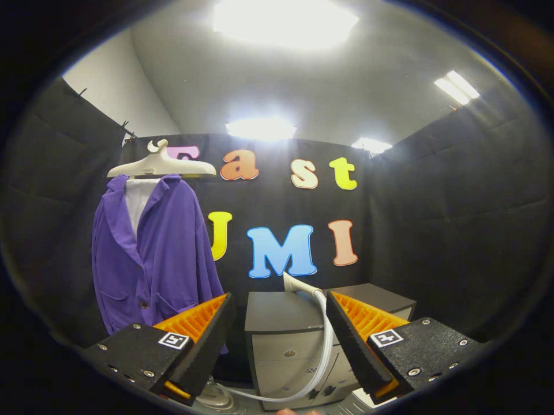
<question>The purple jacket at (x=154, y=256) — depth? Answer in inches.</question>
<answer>The camera is 14 inches from the purple jacket at (x=154, y=256).</answer>
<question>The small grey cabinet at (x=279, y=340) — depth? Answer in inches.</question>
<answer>The camera is 14 inches from the small grey cabinet at (x=279, y=340).</answer>
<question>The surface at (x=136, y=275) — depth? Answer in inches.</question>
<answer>The camera is 13 inches from the surface at (x=136, y=275).</answer>
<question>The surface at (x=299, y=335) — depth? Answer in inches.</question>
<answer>The camera is 14 inches from the surface at (x=299, y=335).</answer>
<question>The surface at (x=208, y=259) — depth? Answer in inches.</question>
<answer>The camera is 18 inches from the surface at (x=208, y=259).</answer>
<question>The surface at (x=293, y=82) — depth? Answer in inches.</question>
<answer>The camera is 81 inches from the surface at (x=293, y=82).</answer>
